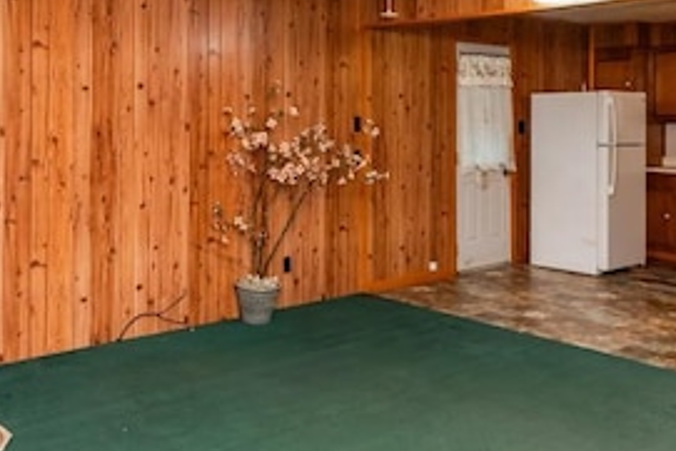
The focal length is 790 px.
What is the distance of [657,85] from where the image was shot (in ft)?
27.1

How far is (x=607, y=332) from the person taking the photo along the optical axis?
17.8 feet

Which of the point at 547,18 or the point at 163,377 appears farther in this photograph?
the point at 547,18

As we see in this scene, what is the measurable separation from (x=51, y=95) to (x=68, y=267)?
1.07 m

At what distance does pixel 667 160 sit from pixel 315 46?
442 centimetres

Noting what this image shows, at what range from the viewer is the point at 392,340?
519cm

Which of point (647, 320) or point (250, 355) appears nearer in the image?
point (250, 355)

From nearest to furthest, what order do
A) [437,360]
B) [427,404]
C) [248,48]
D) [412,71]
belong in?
[427,404]
[437,360]
[248,48]
[412,71]

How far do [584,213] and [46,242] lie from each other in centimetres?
486

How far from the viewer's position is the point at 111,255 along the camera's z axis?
199 inches

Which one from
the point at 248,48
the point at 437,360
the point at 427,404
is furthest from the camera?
the point at 248,48

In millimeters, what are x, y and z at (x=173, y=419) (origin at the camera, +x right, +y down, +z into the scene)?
(-787, 912, 3792)

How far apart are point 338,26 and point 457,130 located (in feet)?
5.48

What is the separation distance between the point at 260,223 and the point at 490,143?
111 inches

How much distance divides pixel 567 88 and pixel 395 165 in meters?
2.78

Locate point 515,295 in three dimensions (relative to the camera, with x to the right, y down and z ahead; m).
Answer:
(1.42, 0.55, 6.52)

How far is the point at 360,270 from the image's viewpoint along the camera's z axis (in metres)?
6.54

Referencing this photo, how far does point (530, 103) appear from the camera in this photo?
788 centimetres

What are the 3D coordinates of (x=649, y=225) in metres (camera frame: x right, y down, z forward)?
(3.15, -0.02, 8.21)

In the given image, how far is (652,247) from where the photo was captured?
323 inches

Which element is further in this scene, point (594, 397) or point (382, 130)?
point (382, 130)

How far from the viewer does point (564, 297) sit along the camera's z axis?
254 inches

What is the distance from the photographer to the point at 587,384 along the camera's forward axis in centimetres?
439
